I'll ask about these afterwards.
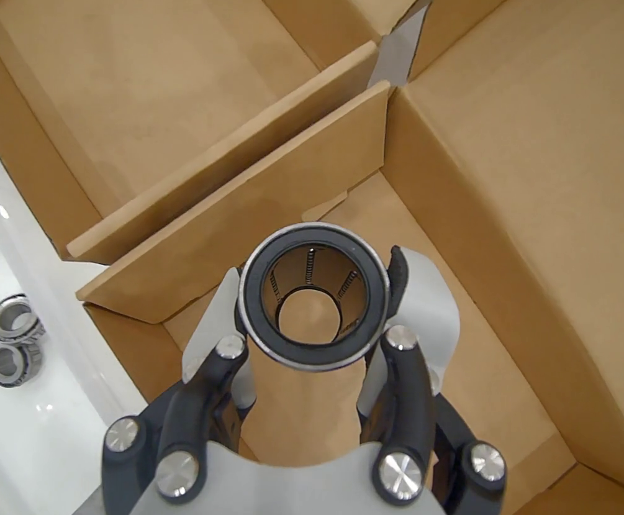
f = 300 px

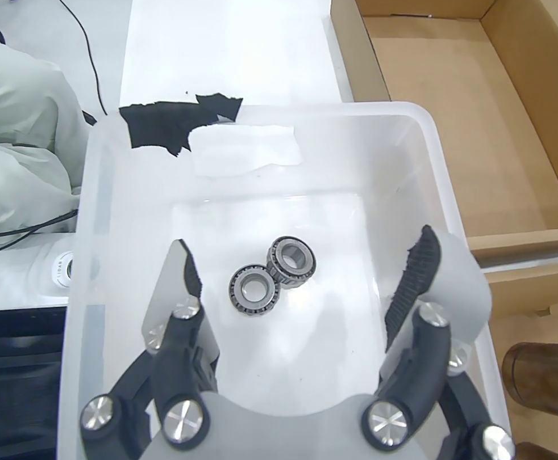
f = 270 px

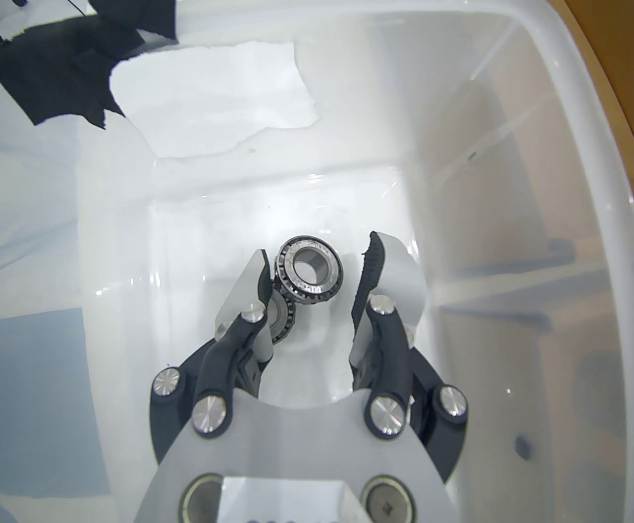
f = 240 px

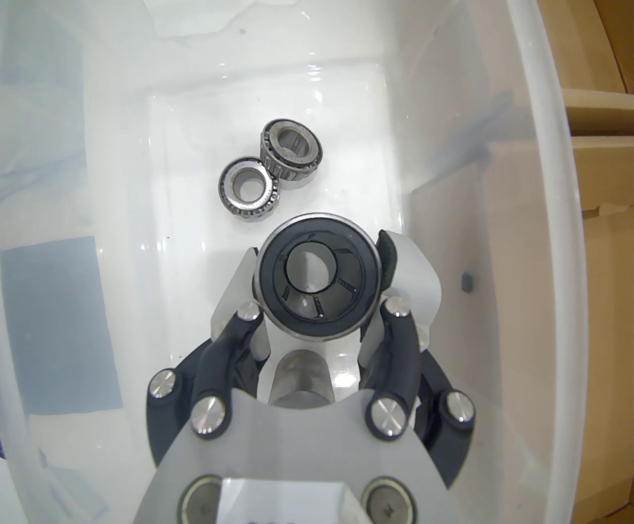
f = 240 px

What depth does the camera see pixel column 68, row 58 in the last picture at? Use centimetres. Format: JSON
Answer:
{"result_cm": 12.8}
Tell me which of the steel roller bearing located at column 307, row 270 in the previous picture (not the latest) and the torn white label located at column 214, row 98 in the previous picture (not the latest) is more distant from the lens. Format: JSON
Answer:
{"result": "steel roller bearing"}
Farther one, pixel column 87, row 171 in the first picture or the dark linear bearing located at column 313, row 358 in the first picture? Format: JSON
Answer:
{"result": "pixel column 87, row 171 in the first picture"}
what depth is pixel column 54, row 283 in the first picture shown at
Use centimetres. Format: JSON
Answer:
{"result_cm": 13.4}
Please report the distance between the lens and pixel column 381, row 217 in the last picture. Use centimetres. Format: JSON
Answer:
{"result_cm": 16.0}
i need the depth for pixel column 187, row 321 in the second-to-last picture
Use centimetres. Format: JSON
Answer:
{"result_cm": 14.4}
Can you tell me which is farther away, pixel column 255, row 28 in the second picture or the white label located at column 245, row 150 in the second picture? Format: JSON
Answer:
{"result": "pixel column 255, row 28 in the second picture"}
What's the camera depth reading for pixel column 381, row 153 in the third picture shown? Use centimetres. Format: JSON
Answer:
{"result_cm": 14.5}
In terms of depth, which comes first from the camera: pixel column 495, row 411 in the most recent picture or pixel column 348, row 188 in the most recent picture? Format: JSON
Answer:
{"result": "pixel column 495, row 411 in the most recent picture"}
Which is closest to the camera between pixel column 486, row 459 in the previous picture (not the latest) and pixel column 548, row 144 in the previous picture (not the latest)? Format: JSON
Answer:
{"result": "pixel column 548, row 144 in the previous picture (not the latest)"}
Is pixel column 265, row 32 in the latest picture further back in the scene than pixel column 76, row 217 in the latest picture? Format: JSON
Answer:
{"result": false}
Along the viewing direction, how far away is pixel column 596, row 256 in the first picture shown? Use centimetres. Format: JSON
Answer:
{"result_cm": 14.1}
